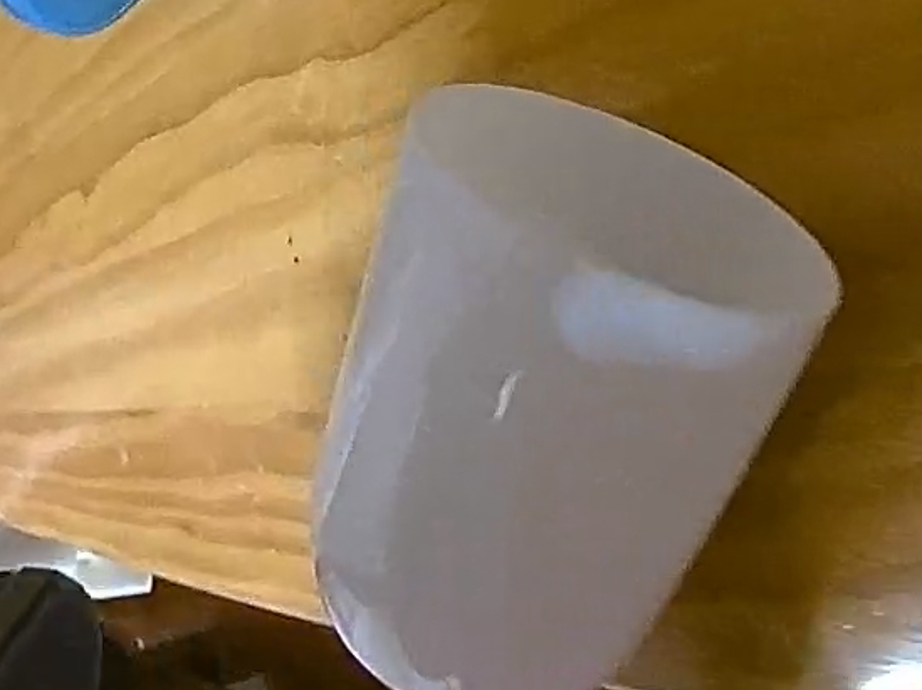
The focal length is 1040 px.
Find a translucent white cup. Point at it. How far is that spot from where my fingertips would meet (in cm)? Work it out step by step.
Where the fingertips would meet: pixel (533, 563), depth ≈ 12.9 cm
Translucent white cup: pixel (560, 383), depth ≈ 12.7 cm
Ahead = object depth − fingertip depth = 12.7 − 12.9 = -0.2 cm
Right of the fingertips ≈ 0.3 cm
Down from the fingertips ≈ -2.4 cm
Straight-line distance = √(ahead² + right² + down²) = √((-0.2)² + 0.3² + (-2.4)²) = 2.4 cm
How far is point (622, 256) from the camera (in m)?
0.121
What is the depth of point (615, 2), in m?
0.178
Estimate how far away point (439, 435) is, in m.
0.137
